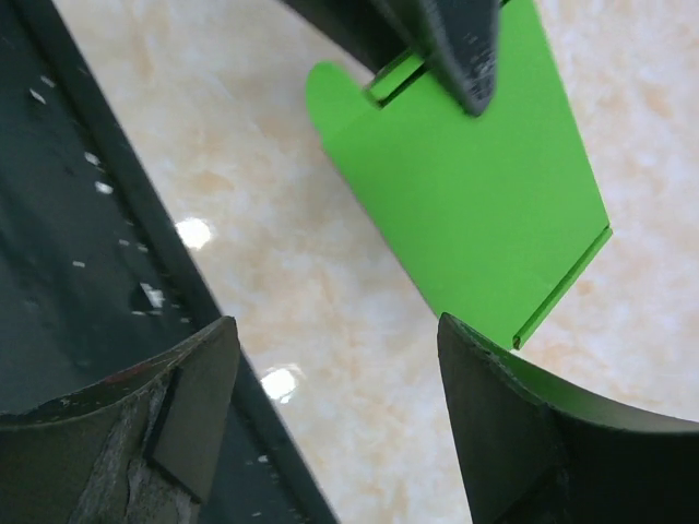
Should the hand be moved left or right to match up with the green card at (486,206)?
right
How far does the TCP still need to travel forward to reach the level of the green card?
approximately 1.9 in
